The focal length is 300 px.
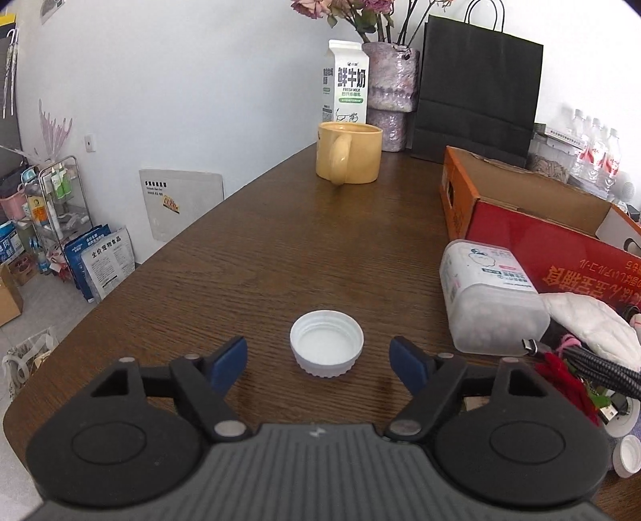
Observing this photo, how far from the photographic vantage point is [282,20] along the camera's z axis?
1.866ft

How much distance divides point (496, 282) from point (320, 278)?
13.0cm

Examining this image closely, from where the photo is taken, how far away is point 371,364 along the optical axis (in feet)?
0.555

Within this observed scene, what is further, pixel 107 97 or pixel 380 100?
pixel 107 97

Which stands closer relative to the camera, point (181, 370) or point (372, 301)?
point (181, 370)

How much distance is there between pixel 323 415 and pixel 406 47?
62.1cm

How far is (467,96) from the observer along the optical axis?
0.475 meters

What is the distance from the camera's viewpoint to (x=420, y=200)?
37.6cm

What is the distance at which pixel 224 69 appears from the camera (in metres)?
0.690

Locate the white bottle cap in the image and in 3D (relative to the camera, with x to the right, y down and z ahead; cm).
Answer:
[327, 348], at (0.5, 4.4, 15.9)

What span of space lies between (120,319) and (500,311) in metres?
0.256

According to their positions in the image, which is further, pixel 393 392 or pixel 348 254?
pixel 348 254

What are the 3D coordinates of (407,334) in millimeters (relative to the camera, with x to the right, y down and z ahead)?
(59, 44, 189)

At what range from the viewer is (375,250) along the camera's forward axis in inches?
10.61

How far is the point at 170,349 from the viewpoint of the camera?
0.169m

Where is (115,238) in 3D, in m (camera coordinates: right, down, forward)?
(-0.949, -0.138, 1.159)

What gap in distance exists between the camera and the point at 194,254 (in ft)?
0.832

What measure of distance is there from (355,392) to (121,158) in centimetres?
129.6
